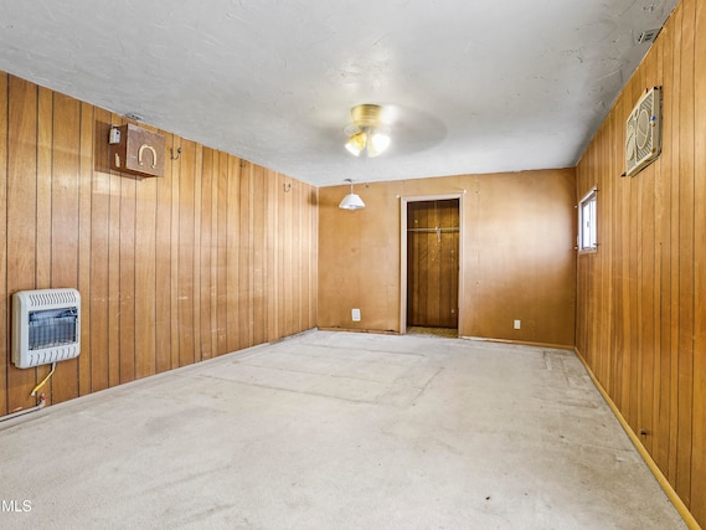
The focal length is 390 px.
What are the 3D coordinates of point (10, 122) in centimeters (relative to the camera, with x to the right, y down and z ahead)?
(-226, -94, 252)

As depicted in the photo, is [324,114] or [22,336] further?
[324,114]

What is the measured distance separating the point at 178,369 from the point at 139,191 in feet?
5.59

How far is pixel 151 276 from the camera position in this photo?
3522 millimetres

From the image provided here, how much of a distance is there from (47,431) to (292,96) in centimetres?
275

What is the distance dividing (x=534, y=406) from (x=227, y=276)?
3.27 metres

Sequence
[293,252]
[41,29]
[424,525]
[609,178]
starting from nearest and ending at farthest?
[424,525] < [41,29] < [609,178] < [293,252]

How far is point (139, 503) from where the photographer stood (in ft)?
5.64

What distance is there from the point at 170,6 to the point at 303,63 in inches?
30.9

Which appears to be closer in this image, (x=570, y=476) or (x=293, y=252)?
(x=570, y=476)

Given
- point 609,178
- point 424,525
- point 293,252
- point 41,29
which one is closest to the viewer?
point 424,525

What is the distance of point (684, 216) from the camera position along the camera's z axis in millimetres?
1739

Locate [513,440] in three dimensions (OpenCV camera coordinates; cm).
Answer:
(97, 106, 240)

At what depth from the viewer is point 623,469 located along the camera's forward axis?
2087 millimetres

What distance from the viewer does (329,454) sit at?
85.9 inches

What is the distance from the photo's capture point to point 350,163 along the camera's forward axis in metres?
4.81

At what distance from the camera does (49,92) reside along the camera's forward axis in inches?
107

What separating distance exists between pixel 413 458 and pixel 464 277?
3.67m

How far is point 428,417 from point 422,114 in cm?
234

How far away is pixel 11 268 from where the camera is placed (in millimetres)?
2532

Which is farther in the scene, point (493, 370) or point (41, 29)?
point (493, 370)

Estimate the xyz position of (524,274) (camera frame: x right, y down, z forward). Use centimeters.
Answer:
(224, 13, 520)

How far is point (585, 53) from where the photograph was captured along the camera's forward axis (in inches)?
91.3
